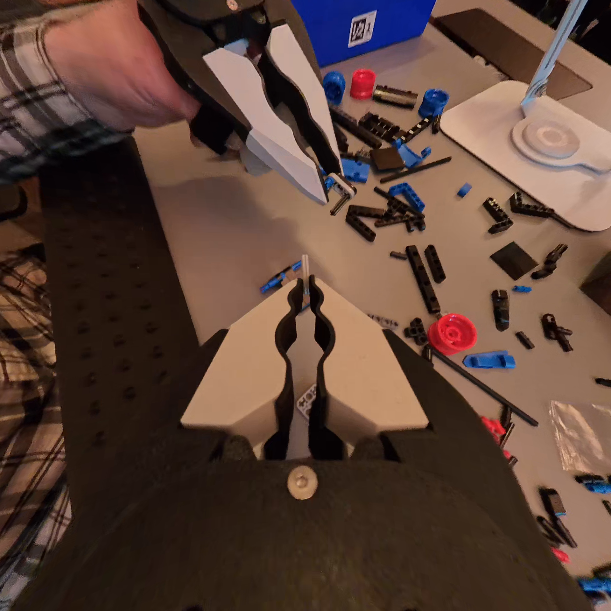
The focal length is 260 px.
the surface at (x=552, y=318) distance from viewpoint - 223 mm
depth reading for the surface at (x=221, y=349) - 86 mm
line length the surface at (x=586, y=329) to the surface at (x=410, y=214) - 186 mm
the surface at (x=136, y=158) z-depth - 284 mm
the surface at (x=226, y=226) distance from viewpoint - 265 mm
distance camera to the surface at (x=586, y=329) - 226 mm
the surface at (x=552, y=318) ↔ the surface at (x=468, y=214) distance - 127 mm
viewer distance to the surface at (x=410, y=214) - 273 mm
